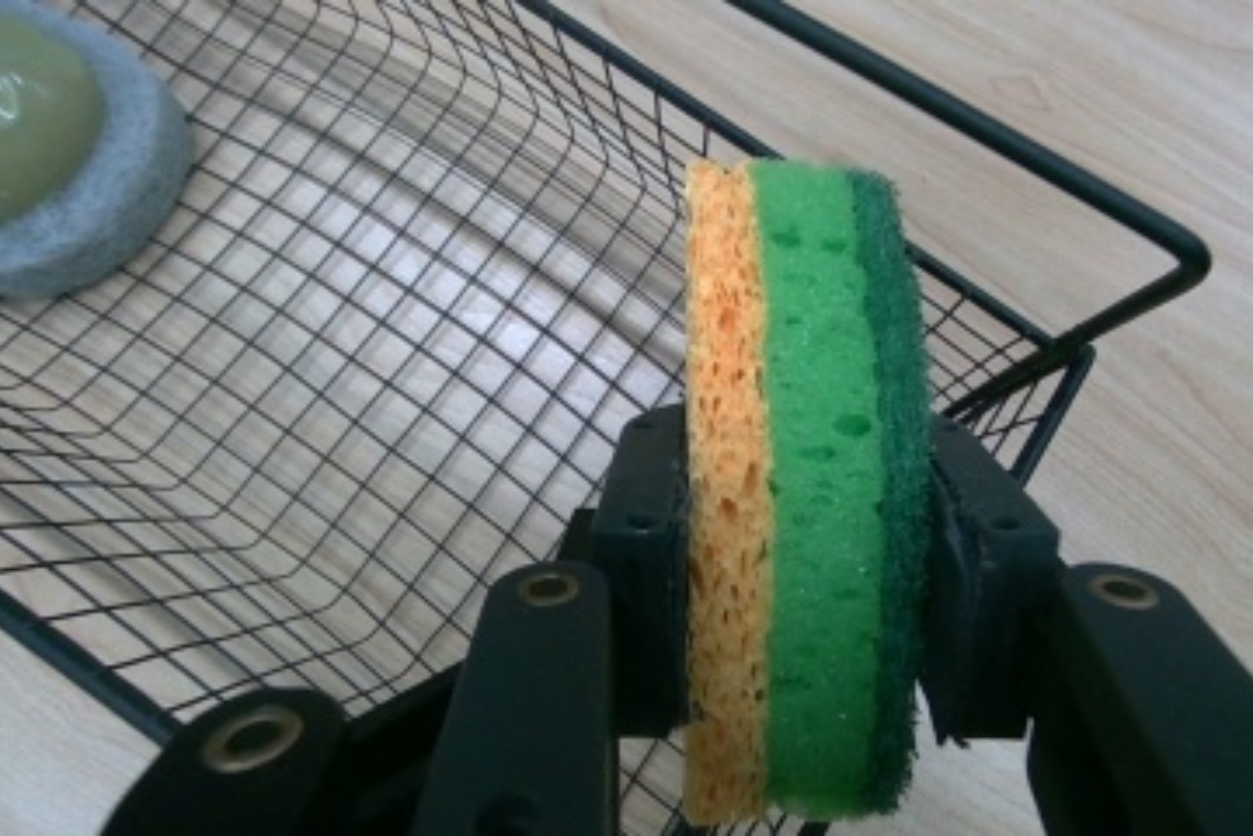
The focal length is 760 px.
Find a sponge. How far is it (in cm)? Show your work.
Position in the image: (809, 391)
Edges: (692, 492), (929, 494)
Span in pixels = √((929 - 692)² + (494 - 492)²) = 237 px
True span ≈ 2.4 cm
Depth = focal length × true span / span in pixels = 760 × 2.4 / 237 = 7.7 cm
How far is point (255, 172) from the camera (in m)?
0.23
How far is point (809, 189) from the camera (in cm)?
8.8
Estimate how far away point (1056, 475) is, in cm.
21.6
